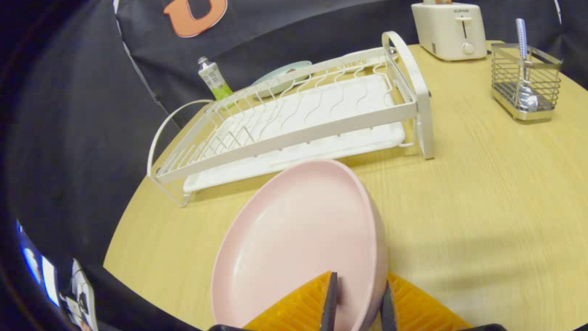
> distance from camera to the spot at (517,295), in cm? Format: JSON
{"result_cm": 8.1}
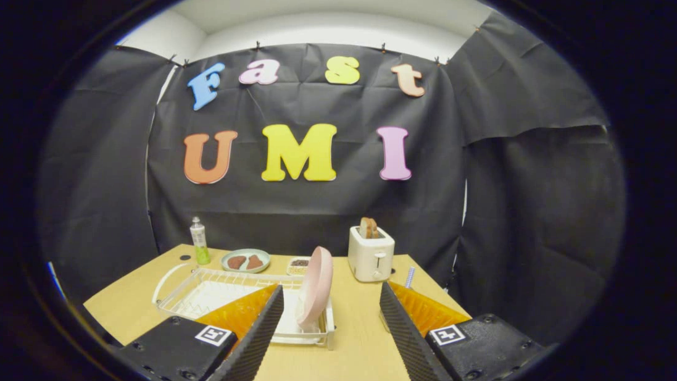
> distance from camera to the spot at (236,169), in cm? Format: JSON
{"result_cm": 85.2}
